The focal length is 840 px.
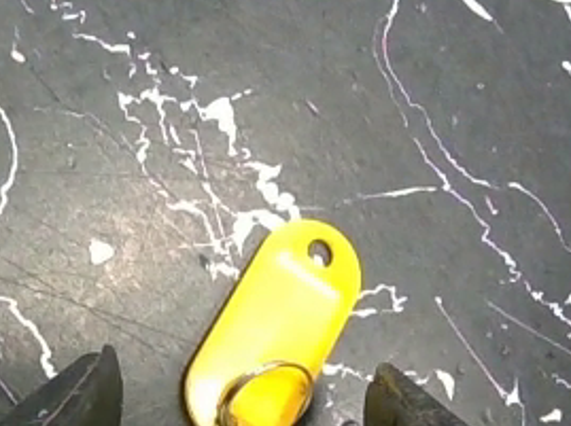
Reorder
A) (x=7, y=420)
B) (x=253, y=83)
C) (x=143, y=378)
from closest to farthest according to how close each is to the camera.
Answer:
(x=7, y=420)
(x=143, y=378)
(x=253, y=83)

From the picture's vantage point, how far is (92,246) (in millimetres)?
153

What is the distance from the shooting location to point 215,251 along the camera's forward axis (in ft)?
0.529

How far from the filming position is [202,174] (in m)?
0.164

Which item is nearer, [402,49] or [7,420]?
[7,420]

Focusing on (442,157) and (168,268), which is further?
(442,157)

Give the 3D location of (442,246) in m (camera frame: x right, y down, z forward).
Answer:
(0.033, 0.007, 0.178)

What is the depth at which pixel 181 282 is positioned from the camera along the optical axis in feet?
0.517

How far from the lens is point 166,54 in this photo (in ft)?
0.546

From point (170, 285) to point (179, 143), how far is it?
0.092ft

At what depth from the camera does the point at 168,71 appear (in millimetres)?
166

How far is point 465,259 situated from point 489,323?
14mm

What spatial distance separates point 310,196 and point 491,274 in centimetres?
4.4

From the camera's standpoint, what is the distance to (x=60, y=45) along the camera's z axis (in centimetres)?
15.9

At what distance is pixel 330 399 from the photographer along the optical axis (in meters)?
0.163

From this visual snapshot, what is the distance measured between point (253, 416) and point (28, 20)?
0.086 m

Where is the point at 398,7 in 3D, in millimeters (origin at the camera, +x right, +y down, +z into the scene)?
(24, -45, 187)

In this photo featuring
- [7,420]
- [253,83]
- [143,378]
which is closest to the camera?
[7,420]

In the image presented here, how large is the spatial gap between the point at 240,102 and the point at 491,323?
70 millimetres

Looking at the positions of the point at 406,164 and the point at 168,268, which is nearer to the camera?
the point at 168,268

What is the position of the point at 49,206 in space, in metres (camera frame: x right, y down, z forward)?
(-0.043, -0.001, 0.152)

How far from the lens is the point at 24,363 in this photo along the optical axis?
0.145 m
